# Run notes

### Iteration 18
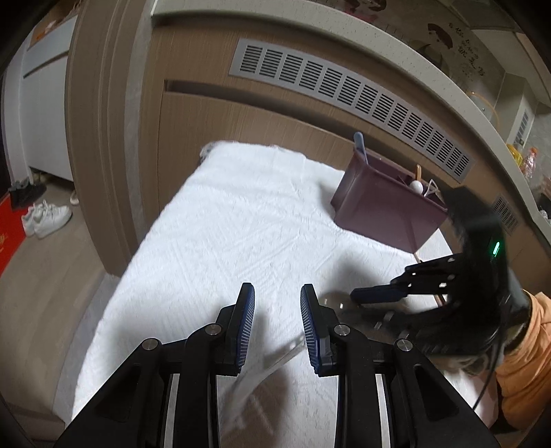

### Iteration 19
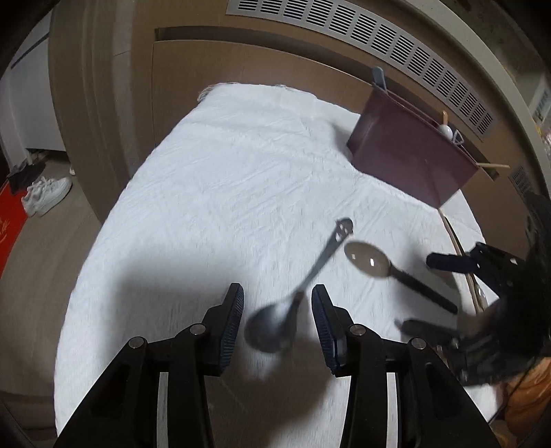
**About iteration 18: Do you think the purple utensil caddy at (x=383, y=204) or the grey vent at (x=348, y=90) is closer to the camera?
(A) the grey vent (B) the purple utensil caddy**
B

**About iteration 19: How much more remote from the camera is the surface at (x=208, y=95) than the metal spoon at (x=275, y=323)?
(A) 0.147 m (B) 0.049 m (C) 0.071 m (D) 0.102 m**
A

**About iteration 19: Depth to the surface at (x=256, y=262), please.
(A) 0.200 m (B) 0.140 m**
B

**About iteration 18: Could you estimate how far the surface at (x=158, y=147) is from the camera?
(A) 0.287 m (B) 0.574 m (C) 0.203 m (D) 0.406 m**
D

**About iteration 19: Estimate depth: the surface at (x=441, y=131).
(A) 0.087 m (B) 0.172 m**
B

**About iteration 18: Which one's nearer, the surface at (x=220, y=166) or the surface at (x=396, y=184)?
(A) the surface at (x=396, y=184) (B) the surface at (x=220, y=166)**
A

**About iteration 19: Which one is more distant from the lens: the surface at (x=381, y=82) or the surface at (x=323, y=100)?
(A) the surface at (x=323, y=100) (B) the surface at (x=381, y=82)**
A

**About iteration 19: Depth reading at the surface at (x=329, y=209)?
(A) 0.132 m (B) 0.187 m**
B

